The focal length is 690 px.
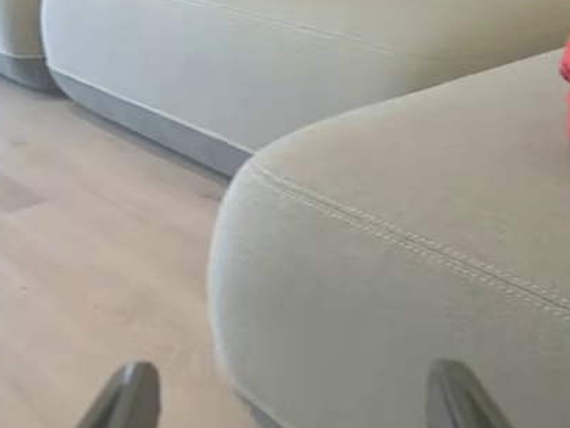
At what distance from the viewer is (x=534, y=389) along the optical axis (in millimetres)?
400

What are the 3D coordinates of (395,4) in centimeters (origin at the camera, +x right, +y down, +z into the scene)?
(16.4, -31.0, 106.3)

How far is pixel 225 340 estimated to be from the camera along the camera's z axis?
64.9cm

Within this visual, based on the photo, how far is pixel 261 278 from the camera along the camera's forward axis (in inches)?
22.56

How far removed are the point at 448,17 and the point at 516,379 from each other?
71.2 cm

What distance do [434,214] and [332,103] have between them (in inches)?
23.11

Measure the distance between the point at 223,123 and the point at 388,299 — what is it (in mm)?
817

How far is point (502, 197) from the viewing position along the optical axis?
0.48 metres

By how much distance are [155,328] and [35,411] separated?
20.2cm

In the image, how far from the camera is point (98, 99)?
5.131ft

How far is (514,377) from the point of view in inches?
16.11

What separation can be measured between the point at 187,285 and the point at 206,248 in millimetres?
119

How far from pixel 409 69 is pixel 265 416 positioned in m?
0.52

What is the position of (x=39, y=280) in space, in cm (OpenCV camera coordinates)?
(-37.8, 10.5, 105.8)

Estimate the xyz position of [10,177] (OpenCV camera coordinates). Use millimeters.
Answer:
(-545, -68, 1393)

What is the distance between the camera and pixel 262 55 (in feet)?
3.71

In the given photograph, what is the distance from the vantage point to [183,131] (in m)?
1.35

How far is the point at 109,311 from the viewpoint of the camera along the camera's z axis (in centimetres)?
98.4
